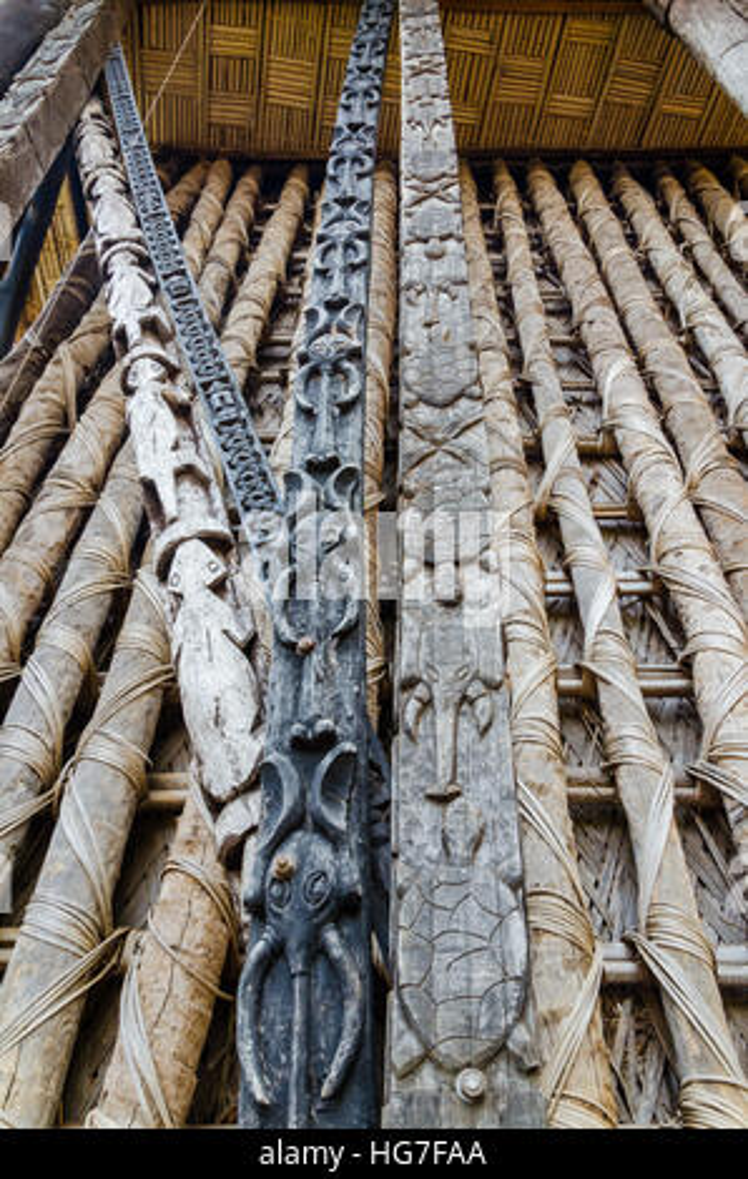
Query: The carved animal figure at pixel [302, 921] — how long is it?
Result: 0.55 m
